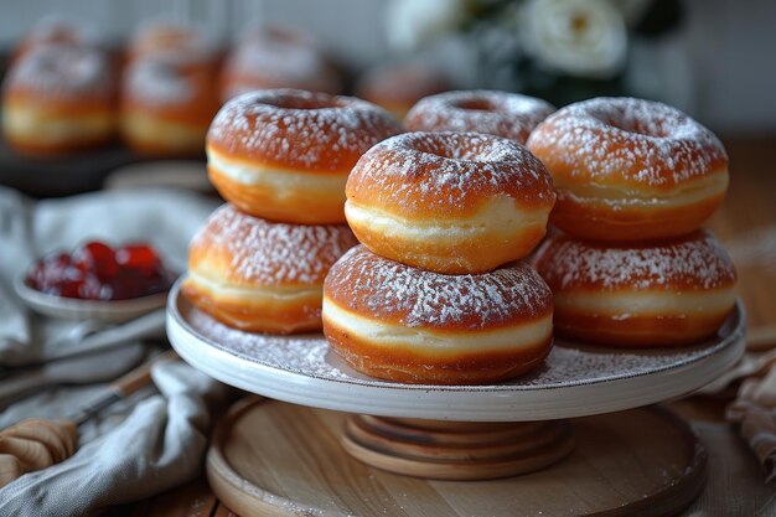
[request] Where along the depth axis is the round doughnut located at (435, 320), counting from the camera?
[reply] Roughly 627 mm
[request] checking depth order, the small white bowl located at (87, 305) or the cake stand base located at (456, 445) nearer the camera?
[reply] The cake stand base
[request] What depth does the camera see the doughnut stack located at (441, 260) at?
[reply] Roughly 635 mm
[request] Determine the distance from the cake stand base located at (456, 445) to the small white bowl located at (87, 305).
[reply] Roughly 275 mm
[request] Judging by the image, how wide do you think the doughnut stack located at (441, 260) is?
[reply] Roughly 80 mm
